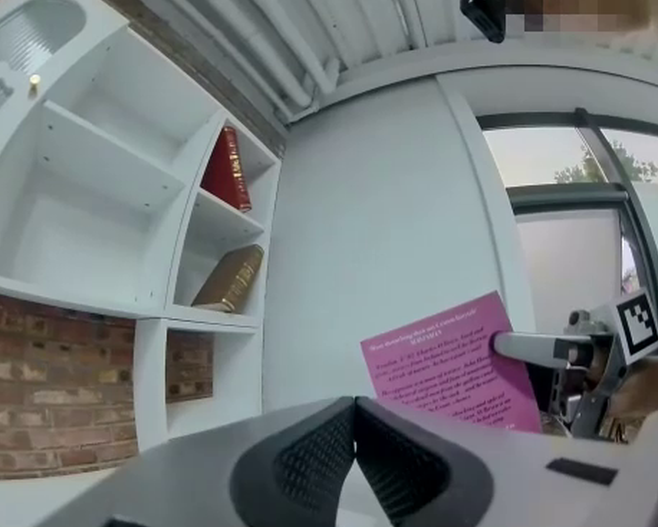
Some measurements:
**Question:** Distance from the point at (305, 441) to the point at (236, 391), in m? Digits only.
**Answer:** 0.683

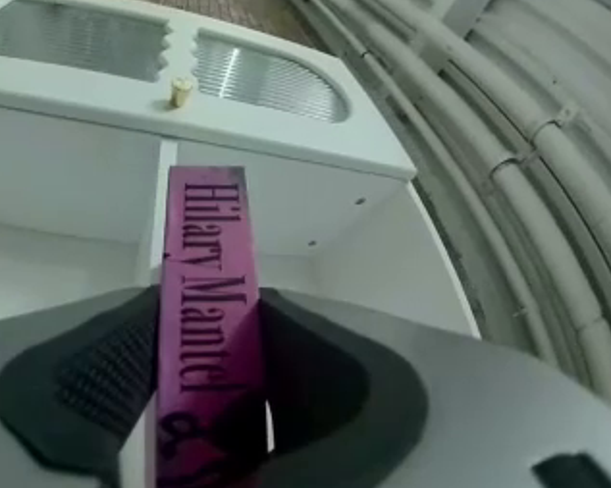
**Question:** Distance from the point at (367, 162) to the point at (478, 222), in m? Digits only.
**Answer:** 0.731

